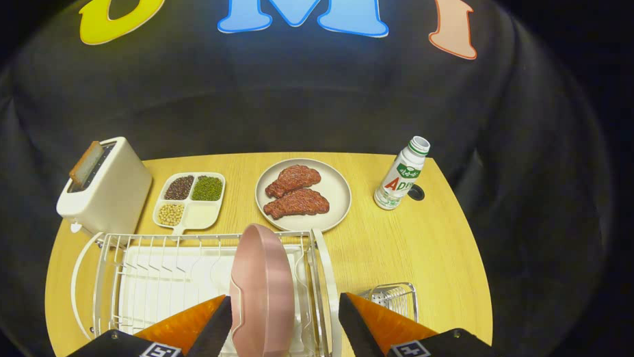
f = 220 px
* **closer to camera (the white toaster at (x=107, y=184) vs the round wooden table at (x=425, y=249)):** The white toaster
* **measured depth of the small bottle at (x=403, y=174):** 0.40 meters
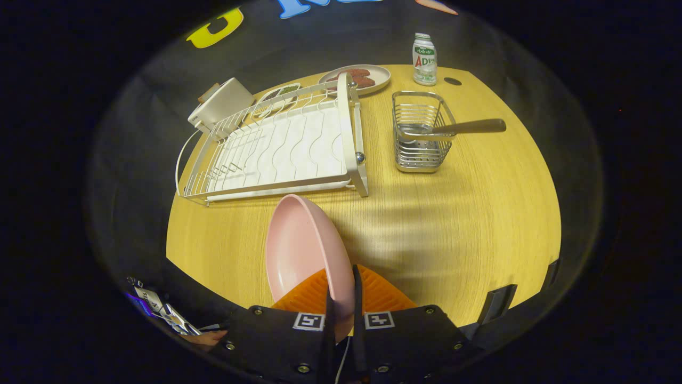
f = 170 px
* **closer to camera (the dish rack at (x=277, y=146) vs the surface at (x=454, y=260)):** The surface at (x=454, y=260)
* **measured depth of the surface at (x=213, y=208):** 0.34 meters
